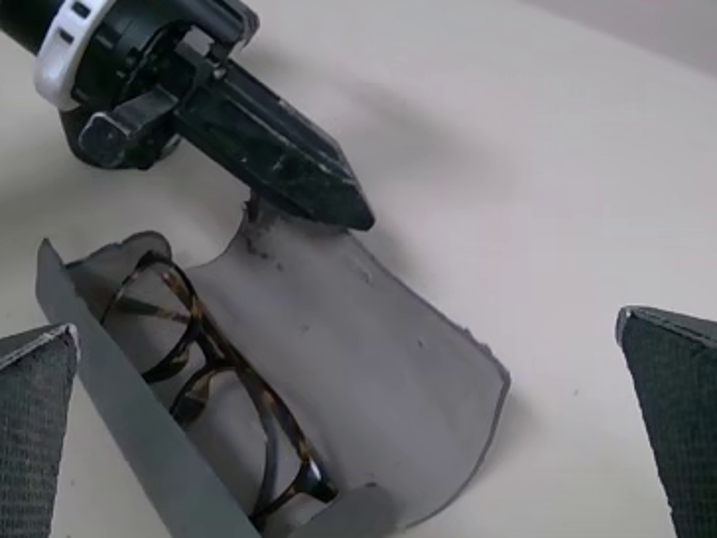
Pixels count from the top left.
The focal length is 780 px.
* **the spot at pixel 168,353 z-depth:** 0.269 metres
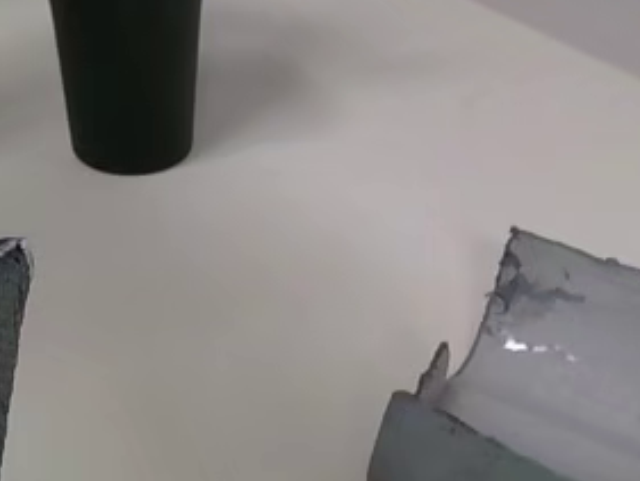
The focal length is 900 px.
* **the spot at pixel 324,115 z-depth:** 0.479 metres
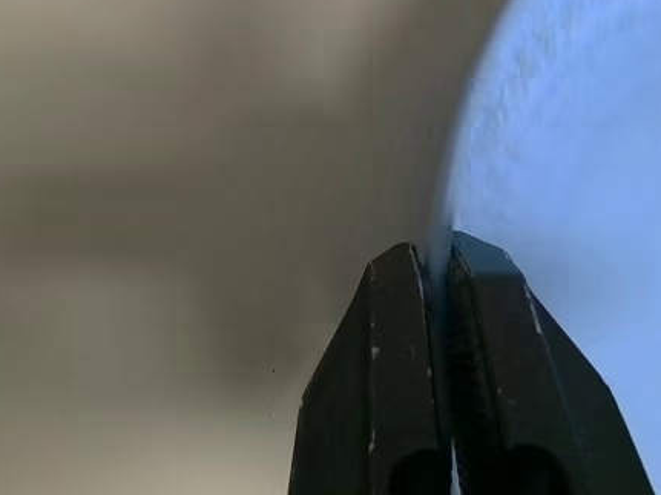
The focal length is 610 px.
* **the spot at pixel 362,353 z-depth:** 0.070 metres
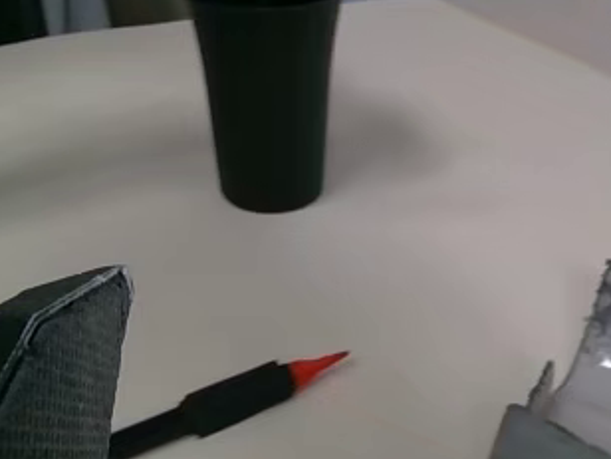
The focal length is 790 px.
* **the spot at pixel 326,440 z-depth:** 0.285 metres
